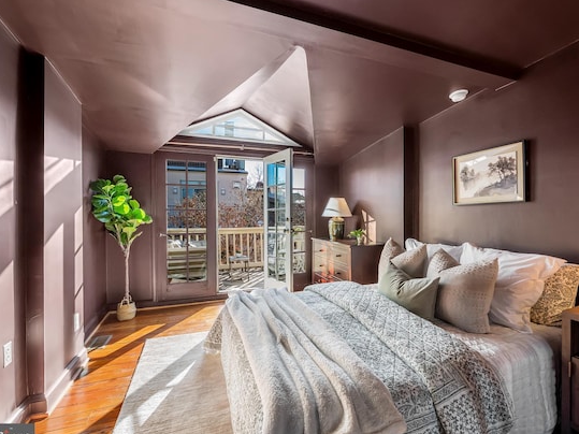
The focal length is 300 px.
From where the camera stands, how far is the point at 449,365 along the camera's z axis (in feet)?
4.19

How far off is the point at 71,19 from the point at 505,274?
2.97 meters

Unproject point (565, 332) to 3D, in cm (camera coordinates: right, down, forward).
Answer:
(151, 63, 154)

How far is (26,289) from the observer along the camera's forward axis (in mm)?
1950

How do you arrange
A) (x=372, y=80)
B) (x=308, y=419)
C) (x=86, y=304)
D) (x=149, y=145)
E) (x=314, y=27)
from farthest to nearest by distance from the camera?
(x=149, y=145)
(x=86, y=304)
(x=372, y=80)
(x=314, y=27)
(x=308, y=419)

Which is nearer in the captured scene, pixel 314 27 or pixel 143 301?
pixel 314 27

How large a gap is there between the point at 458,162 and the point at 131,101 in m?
3.01

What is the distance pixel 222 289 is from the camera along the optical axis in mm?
4944

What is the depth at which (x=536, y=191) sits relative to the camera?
210 cm

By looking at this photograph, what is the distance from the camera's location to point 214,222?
14.5ft

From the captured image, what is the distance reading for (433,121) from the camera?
306cm

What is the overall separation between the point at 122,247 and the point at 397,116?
3578 mm

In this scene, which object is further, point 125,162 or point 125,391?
point 125,162

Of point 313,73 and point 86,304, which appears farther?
point 86,304

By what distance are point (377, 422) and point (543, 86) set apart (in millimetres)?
2482

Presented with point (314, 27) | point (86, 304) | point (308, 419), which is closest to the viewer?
point (308, 419)

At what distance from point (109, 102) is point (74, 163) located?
61 cm

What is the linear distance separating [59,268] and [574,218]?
3602 mm

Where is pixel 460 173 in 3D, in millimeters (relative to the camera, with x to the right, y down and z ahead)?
(1605, -406, 2695)

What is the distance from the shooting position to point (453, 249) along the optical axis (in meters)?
2.49

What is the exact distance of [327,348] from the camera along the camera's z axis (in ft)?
4.58

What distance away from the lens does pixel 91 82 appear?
2324 mm

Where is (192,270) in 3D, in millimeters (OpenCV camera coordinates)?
(-1393, 777, 4381)
